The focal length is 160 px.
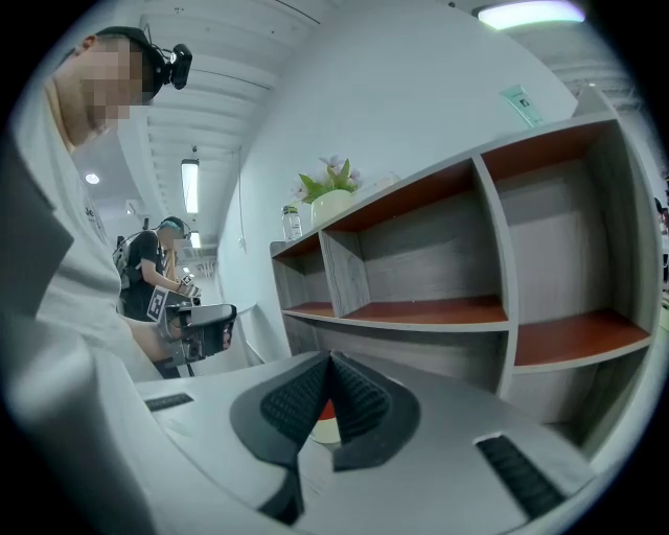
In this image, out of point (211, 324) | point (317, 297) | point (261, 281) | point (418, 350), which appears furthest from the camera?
point (261, 281)

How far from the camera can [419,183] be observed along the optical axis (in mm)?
202

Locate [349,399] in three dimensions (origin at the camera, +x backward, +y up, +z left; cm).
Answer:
(-8.1, -8.4, -1.0)

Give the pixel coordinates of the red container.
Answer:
(326, 411)

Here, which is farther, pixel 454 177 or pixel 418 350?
pixel 418 350

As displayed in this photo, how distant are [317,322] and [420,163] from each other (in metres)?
0.634

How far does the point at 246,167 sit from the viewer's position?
1.261m

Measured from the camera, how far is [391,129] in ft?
1.050

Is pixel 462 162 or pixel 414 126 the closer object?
pixel 462 162

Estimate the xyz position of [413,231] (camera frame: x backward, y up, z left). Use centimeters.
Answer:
(-33.1, 7.8, -17.9)

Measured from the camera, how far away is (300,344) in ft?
1.927

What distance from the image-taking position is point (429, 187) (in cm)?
21.8

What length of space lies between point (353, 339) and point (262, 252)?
83.0 centimetres

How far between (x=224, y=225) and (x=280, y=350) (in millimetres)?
2359

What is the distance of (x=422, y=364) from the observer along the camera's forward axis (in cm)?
33.0

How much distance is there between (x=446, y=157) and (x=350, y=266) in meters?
0.336

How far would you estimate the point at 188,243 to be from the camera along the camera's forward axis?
2.797 metres

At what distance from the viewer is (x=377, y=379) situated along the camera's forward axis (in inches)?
2.70
